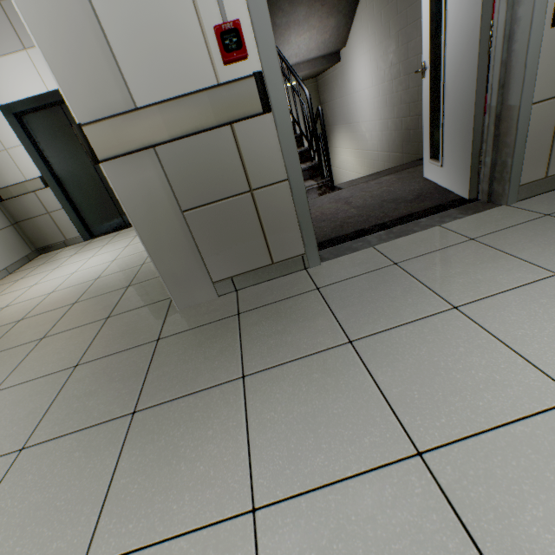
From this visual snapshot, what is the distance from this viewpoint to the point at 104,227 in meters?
5.00

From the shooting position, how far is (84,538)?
0.84 m

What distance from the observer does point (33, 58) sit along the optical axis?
12.4ft

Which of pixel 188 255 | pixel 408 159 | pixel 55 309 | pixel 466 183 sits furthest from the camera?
pixel 408 159

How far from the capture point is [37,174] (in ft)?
14.4

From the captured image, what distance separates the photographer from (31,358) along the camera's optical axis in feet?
6.08

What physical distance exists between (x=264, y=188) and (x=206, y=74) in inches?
24.3

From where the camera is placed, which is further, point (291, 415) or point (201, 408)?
point (201, 408)

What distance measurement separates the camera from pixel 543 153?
1862 millimetres

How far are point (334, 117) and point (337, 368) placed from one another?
22.3 ft

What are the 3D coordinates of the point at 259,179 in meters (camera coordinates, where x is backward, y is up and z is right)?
(-1.64, 0.58, -0.10)

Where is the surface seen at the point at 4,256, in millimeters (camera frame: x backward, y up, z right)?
(-4234, 324, -4162)

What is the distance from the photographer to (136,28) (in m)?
1.26

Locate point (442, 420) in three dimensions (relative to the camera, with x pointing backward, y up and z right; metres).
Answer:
(-0.86, -0.44, 0.51)

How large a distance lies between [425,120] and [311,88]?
204 inches

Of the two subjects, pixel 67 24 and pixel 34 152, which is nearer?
pixel 67 24

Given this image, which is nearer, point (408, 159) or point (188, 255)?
point (188, 255)

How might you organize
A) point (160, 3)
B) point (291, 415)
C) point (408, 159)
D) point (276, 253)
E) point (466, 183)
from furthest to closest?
point (408, 159)
point (466, 183)
point (276, 253)
point (160, 3)
point (291, 415)

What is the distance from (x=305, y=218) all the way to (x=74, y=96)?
1.32 metres

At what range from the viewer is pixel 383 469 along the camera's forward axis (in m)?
0.79

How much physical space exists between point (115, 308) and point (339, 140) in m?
6.22

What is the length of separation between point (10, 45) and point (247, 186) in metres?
4.71

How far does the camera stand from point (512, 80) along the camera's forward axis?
5.47ft
